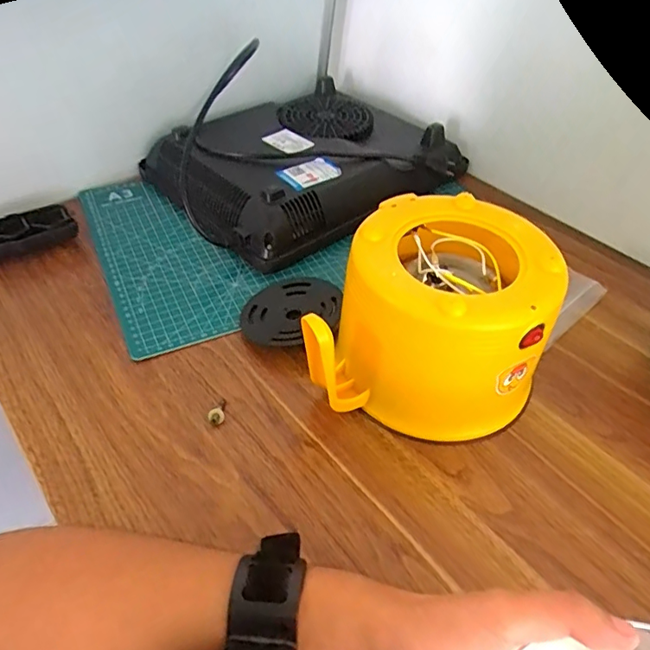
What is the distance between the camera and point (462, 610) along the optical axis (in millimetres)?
230

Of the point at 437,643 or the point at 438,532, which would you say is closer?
the point at 437,643

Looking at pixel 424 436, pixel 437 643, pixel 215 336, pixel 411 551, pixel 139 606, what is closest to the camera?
pixel 437 643

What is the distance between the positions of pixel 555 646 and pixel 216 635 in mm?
166

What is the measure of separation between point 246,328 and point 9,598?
0.27 m

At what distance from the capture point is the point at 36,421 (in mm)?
394

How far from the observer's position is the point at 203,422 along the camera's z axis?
39.8cm

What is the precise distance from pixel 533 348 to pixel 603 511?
0.13 meters

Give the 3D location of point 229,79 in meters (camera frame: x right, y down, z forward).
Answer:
(-0.116, -0.298, 0.624)

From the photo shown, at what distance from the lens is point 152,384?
0.42m

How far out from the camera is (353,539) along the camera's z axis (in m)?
0.34

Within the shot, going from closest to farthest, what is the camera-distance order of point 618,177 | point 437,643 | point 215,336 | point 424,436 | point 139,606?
point 437,643, point 139,606, point 424,436, point 215,336, point 618,177

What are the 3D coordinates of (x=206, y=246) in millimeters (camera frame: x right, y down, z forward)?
(-125, -82, 540)

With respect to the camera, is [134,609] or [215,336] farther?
[215,336]

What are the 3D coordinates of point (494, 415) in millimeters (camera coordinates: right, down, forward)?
(129, 69, 389)

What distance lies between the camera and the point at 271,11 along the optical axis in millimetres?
587

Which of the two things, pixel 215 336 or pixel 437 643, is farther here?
pixel 215 336

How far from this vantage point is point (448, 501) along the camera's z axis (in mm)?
360

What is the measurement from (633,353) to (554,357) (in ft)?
0.27

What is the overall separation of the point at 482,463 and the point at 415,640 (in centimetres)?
17.5

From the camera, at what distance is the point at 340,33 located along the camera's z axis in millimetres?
750

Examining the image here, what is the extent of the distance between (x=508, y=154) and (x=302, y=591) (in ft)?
2.00

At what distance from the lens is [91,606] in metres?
0.25
